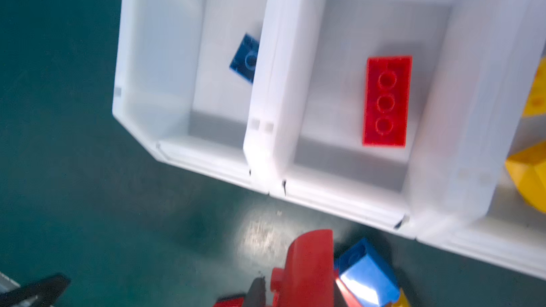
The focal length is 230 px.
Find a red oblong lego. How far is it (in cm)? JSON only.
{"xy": [386, 101], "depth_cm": 17.6}
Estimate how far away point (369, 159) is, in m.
0.20
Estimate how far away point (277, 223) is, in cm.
23.6
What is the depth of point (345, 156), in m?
0.21
